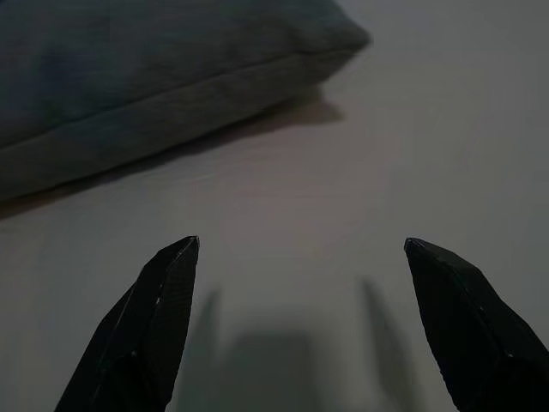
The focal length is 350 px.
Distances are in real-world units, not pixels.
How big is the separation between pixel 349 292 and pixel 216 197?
0.323 ft

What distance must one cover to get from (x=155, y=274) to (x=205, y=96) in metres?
0.14

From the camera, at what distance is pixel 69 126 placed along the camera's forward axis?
0.19 metres

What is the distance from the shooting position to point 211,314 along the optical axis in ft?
0.56

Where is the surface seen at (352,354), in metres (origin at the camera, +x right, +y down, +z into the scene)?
(0.035, 0.065, 0.151)

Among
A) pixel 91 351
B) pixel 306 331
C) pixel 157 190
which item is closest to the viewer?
pixel 91 351

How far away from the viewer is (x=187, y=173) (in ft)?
0.77

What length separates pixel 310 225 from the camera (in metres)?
0.19

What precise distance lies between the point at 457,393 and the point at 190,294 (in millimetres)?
70

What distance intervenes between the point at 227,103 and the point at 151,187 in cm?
7.5

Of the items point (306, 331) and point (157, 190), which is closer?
point (306, 331)

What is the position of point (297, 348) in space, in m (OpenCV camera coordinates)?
(0.011, 0.065, 0.156)

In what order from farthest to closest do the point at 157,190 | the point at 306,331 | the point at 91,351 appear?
the point at 157,190, the point at 306,331, the point at 91,351

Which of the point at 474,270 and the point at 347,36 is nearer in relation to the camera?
the point at 474,270

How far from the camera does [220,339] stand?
0.529 ft

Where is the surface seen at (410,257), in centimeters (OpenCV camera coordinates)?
(4.2, 1.6, 10.4)

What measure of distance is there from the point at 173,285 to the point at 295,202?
0.416 feet

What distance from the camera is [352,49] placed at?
208 mm

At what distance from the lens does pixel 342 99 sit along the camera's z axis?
0.26 m

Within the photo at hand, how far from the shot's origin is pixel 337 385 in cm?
14.5

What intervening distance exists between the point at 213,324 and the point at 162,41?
0.14 meters

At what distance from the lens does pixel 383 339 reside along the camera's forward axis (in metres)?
0.15
